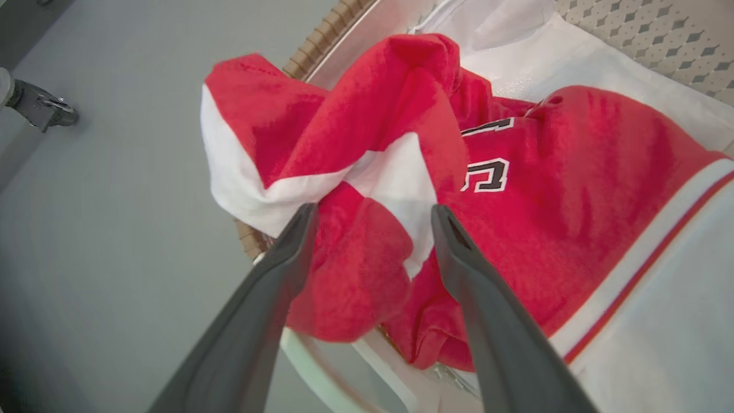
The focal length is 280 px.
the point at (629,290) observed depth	5 inches
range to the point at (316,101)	5 inches
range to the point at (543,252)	6 inches
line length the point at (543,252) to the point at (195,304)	13 inches
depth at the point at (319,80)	6 inches
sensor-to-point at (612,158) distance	6 inches
